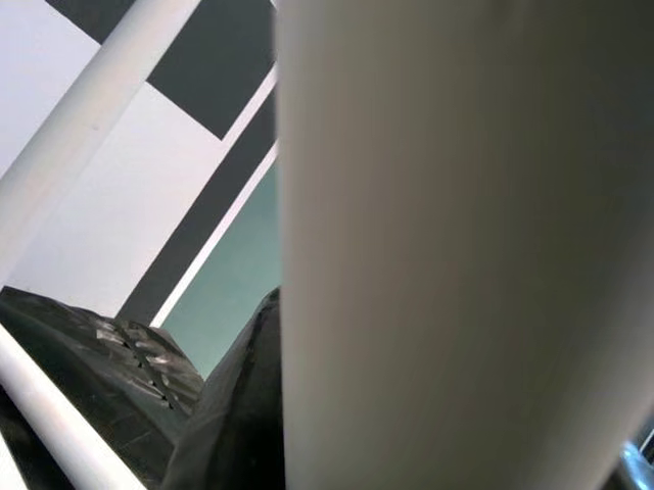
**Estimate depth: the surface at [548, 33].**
Roughly 4.4 centimetres.

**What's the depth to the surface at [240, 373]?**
Roughly 7.0 centimetres.

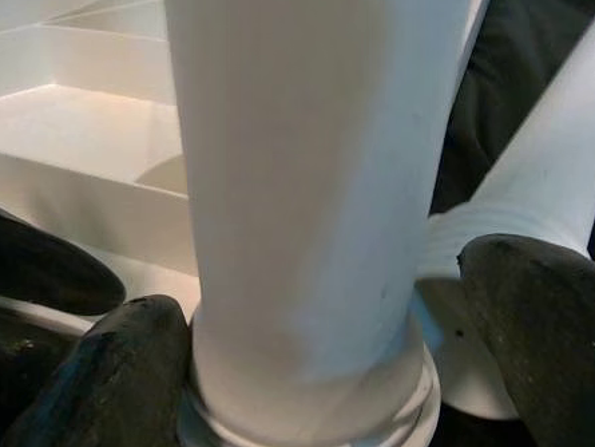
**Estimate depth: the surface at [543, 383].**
Roughly 7.4 centimetres.

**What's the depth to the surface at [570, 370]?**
Roughly 6.9 centimetres.

